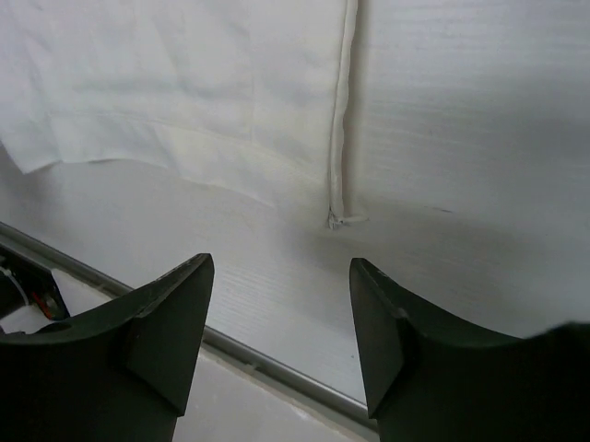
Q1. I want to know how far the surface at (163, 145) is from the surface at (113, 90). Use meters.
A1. ~0.045 meters

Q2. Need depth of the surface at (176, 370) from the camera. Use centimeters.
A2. Roughly 10.9 centimeters from the viewpoint.

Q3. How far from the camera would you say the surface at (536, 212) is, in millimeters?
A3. Estimated at 135 millimeters.

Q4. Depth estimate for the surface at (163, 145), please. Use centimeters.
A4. It's 22.6 centimeters away.

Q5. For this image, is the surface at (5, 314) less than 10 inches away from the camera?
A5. no

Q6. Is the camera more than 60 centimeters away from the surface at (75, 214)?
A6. no

